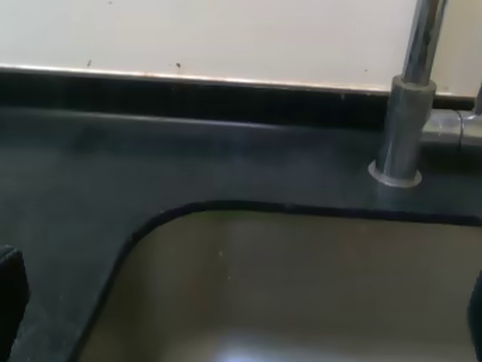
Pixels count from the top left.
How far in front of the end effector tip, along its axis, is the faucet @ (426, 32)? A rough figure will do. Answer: 289 mm along the approach axis.
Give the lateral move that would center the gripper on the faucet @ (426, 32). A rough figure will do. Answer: 137 mm to the right.
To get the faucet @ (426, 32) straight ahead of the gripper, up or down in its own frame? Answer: Move the gripper down.
